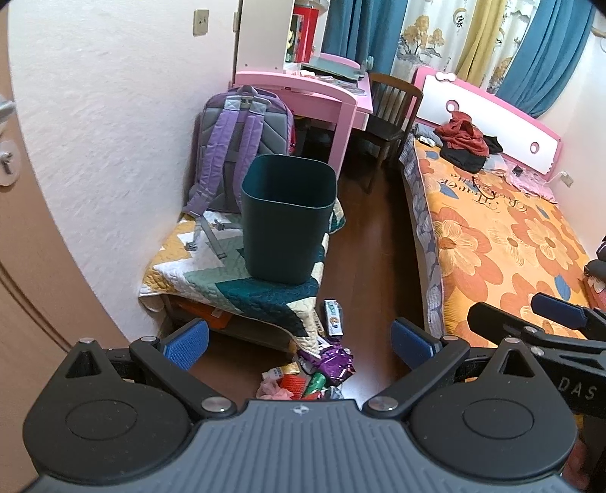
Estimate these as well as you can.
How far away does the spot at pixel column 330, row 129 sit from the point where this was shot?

Approximately 2.07 metres.

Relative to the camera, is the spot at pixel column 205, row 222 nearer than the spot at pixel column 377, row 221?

Yes.

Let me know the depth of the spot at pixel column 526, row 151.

Approximately 1.67 metres.

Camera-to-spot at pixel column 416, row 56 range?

Approximately 1.53 metres.

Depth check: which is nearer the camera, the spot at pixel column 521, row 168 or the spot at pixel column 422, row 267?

The spot at pixel column 422, row 267.

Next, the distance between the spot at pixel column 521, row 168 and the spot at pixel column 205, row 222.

Approximately 2.30 metres.

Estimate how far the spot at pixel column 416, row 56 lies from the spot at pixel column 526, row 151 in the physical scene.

Approximately 1.20 metres.

